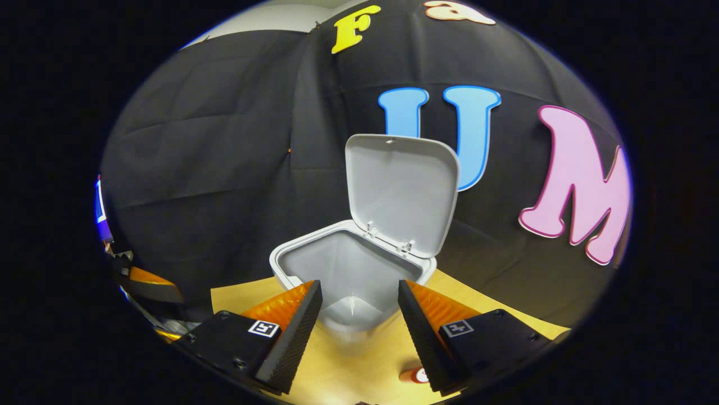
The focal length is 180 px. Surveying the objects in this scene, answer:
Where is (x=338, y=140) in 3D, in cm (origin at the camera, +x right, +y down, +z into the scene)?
(-9.8, -33.5, 73.4)

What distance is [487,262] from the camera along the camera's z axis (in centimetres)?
40.1

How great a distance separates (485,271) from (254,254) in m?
1.182

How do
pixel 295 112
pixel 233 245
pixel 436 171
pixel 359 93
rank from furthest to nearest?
pixel 233 245, pixel 295 112, pixel 359 93, pixel 436 171

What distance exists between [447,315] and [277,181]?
934 mm

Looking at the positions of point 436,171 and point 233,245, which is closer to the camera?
point 436,171

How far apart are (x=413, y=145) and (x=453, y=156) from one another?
0.197 feet

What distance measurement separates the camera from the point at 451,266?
0.525 meters

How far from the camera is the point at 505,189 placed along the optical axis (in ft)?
0.999

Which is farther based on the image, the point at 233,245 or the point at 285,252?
the point at 233,245

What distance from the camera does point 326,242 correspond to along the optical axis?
1.178 feet

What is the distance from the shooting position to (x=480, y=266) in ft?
1.400

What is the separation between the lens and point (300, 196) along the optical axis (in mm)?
877

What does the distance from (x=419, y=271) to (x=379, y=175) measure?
0.626ft

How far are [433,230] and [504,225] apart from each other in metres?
0.251

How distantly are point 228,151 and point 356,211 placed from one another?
83.6cm

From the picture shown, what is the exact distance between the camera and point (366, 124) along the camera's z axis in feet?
1.820

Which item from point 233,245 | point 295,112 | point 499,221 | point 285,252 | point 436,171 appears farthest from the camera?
point 233,245

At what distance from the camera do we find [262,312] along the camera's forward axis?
79mm

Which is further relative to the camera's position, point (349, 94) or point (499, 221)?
point (349, 94)

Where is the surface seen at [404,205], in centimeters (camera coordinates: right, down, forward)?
(6.9, -0.4, 27.8)

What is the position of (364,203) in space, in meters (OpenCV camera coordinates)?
(0.006, -0.010, 0.345)

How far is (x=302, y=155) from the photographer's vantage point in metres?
0.790
